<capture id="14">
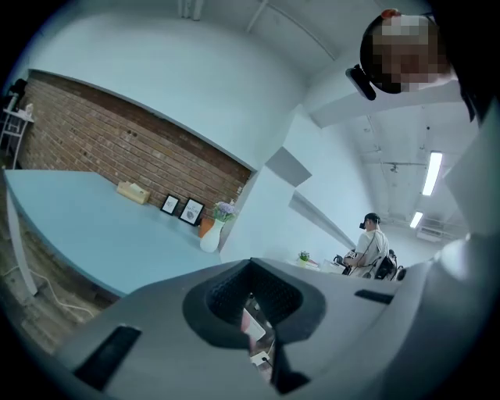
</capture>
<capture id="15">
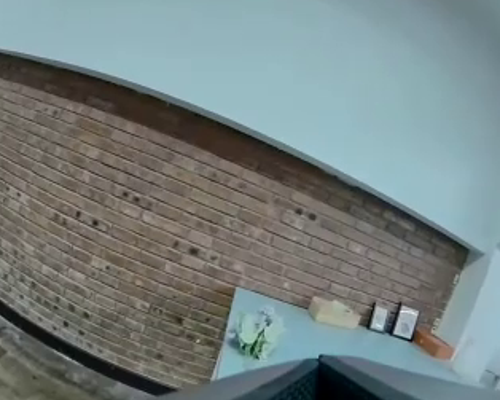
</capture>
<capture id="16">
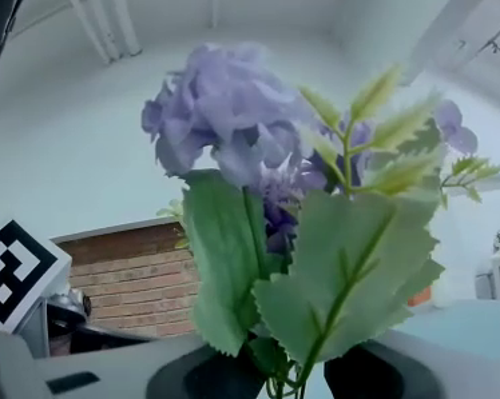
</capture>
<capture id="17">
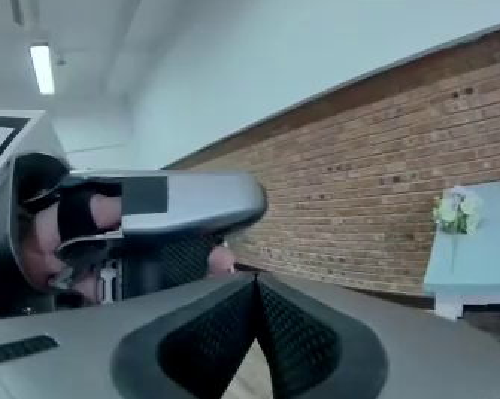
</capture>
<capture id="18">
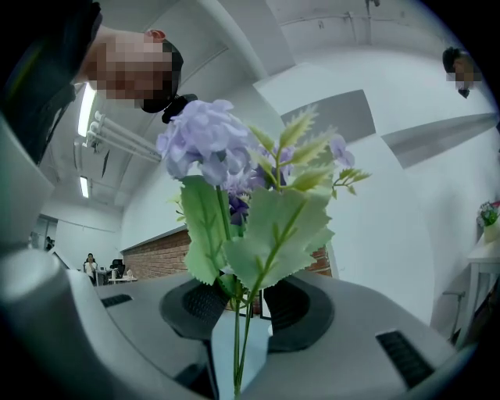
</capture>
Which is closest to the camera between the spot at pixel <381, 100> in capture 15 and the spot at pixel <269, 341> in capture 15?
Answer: Should be the spot at pixel <269, 341> in capture 15.
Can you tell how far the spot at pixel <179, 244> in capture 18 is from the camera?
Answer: It's roughly 1.075 m from the lens.
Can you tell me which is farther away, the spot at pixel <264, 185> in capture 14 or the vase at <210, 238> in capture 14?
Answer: I think the spot at pixel <264, 185> in capture 14.
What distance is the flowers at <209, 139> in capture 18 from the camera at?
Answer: Maybe 0.056 m.
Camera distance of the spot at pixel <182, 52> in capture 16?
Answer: About 1.313 m.
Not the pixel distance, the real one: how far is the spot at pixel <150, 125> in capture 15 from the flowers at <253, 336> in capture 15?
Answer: Approximately 1.032 m.
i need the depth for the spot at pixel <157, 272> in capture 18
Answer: Maybe 1.205 m.
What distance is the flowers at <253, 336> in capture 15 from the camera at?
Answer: The camera is 0.538 m from the flowers at <253, 336> in capture 15.
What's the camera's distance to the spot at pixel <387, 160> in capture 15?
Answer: The depth is 0.992 m.
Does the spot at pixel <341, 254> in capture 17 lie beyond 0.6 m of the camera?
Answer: yes
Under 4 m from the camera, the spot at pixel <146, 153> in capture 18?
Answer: yes
